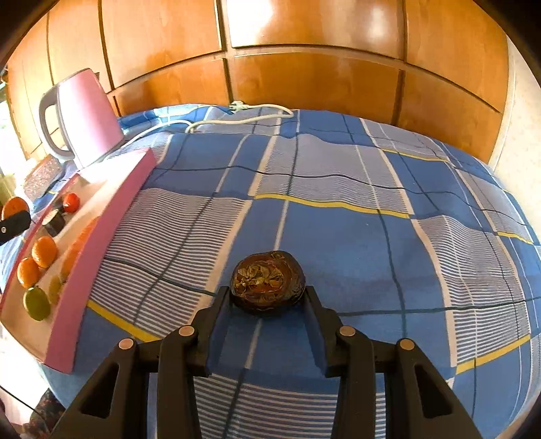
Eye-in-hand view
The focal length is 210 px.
Is the dark round fruit @ 267,282 too wide to be grasped by fingers that can open only to 0.73 inches? Write 1 for yes and 0 for no. 1
If the robot picked up the tray @ 106,186, which horizontal direction would it need to carry it to reach the dark round fruit @ 267,282? right
Hey, can you tell me whether the tray @ 106,186 is closer to the camera or farther from it than the dark round fruit @ 267,282? farther
Image-space vertical direction needed to move the tray @ 106,186 onto the dark round fruit @ 267,282: up or down? down
